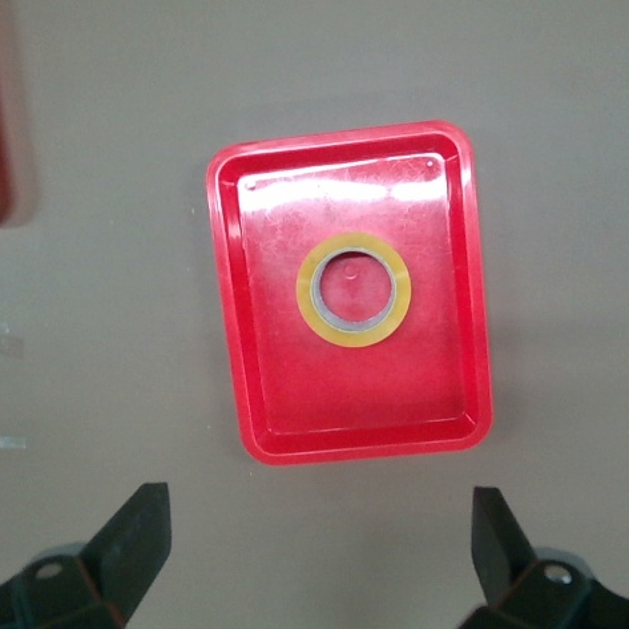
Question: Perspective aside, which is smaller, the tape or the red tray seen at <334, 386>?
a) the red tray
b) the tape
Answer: b)

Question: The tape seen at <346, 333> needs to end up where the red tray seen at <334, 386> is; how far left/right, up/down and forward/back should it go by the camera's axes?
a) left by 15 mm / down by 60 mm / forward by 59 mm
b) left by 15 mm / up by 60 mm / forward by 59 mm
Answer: a)

